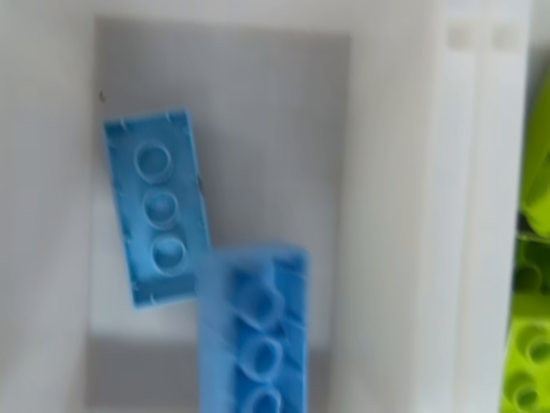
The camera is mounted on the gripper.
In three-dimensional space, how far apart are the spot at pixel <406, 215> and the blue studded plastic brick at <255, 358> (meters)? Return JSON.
{"value_m": 0.059}

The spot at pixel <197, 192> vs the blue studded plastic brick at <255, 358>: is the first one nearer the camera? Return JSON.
{"value": false}

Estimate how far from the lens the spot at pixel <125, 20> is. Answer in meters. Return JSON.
{"value_m": 0.168}

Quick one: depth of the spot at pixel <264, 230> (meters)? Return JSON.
{"value_m": 0.178}

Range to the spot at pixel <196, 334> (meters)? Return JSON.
{"value_m": 0.176}

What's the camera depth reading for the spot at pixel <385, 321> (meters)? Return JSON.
{"value_m": 0.125}

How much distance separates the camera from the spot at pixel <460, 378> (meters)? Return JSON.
{"value_m": 0.106}

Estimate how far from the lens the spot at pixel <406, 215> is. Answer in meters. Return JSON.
{"value_m": 0.115}

